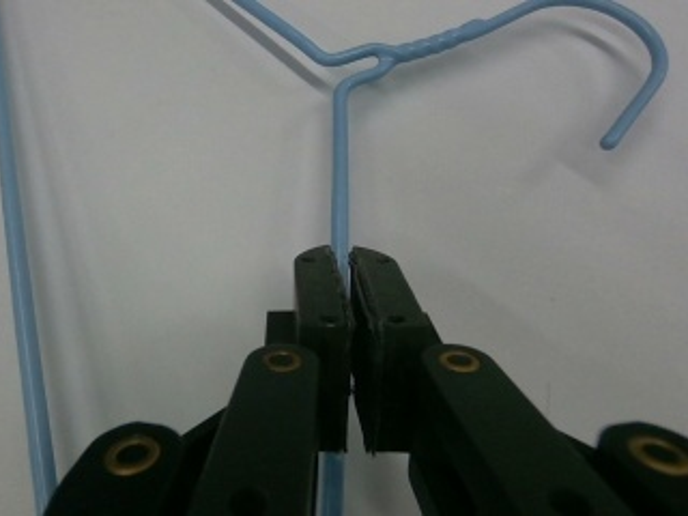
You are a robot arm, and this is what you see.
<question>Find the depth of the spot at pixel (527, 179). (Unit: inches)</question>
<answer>5.6</answer>
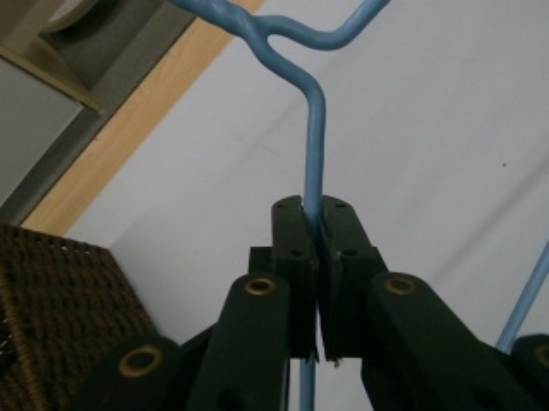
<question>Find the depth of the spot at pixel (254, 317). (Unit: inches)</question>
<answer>2.5</answer>
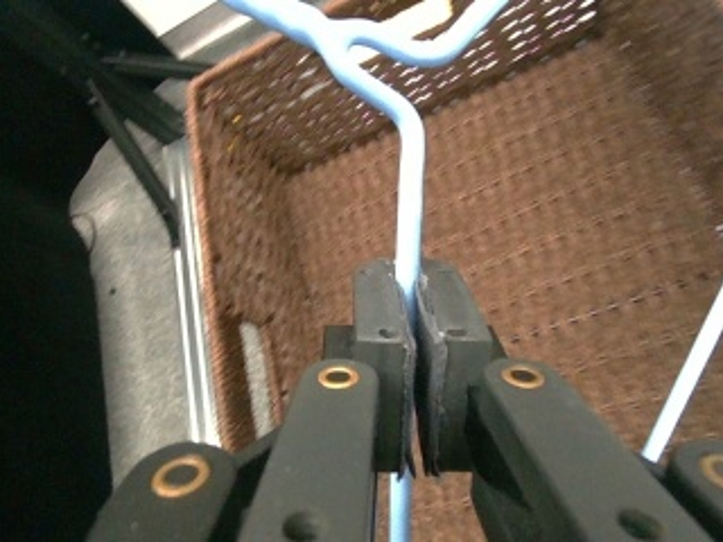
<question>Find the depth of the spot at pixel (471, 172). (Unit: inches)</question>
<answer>13.4</answer>
